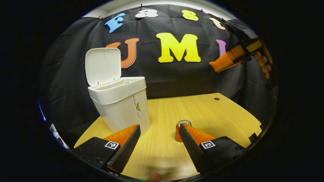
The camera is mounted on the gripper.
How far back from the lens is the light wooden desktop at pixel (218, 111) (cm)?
42.3 cm
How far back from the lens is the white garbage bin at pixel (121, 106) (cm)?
20.7 cm
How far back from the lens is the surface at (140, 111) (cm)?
28.4 cm
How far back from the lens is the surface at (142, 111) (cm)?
29.5 cm
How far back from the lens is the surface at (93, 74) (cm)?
23.7 cm
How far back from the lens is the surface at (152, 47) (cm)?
50.3 cm
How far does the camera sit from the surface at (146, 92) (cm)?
64.1 cm
